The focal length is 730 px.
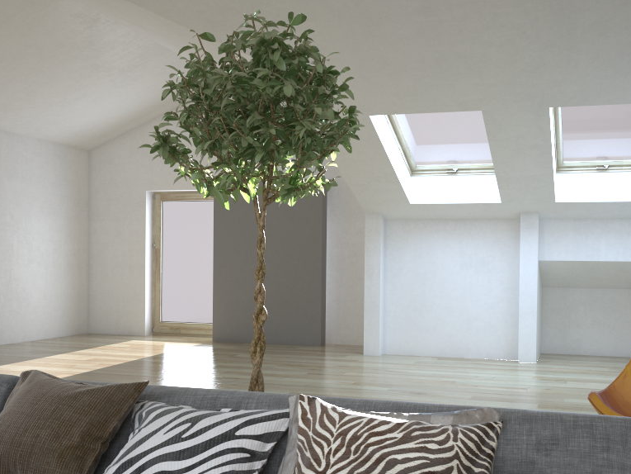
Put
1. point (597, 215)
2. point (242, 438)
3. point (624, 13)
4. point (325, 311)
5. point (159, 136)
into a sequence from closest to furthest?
point (242, 438), point (159, 136), point (624, 13), point (597, 215), point (325, 311)

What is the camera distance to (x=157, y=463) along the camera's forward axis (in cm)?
204

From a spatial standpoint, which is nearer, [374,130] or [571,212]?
[374,130]

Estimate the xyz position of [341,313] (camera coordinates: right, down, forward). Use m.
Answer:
(0.36, 1.05, 10.00)

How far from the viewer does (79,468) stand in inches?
86.3

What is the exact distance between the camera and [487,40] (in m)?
5.63

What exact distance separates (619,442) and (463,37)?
14.1ft

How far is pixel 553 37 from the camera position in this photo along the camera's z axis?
548cm

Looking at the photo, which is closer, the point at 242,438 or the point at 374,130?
the point at 242,438

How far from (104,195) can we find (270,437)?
9.83 metres

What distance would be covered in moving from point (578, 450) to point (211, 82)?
1.76 metres

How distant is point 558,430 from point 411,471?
515mm

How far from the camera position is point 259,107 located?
8.25 feet

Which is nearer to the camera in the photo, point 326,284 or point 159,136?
point 159,136

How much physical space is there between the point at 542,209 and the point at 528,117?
188cm

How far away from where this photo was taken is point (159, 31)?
7.42 m

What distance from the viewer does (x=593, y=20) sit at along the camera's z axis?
5.24 meters

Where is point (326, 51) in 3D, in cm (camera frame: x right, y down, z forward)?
(9, -151, 609)

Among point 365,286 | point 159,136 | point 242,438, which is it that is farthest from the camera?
point 365,286

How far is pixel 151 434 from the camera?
84.1 inches

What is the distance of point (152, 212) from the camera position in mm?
11289

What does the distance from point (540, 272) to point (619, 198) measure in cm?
139

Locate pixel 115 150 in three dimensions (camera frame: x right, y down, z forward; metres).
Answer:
(-2.97, -1.28, 11.35)
